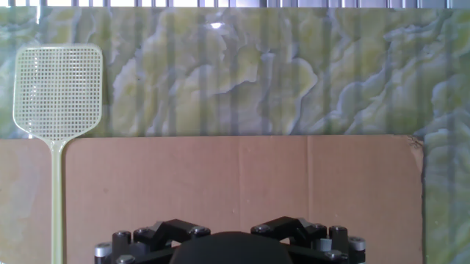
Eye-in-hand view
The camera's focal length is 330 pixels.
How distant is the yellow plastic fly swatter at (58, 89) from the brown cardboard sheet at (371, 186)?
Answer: Estimated: 40.7 cm.
